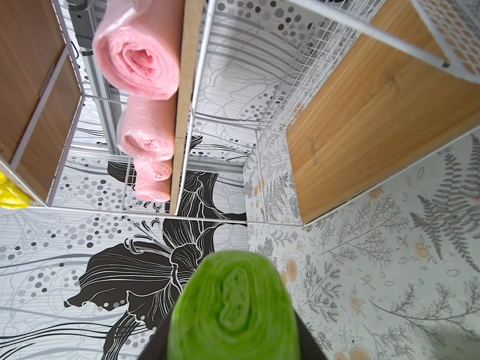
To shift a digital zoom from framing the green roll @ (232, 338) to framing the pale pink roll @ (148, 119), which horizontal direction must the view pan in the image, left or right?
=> left
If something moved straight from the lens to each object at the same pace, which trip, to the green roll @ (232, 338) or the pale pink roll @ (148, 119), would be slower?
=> the pale pink roll
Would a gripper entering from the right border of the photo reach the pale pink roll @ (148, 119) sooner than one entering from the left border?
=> no
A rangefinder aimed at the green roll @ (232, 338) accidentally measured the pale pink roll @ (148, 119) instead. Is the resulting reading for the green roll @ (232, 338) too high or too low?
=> too high
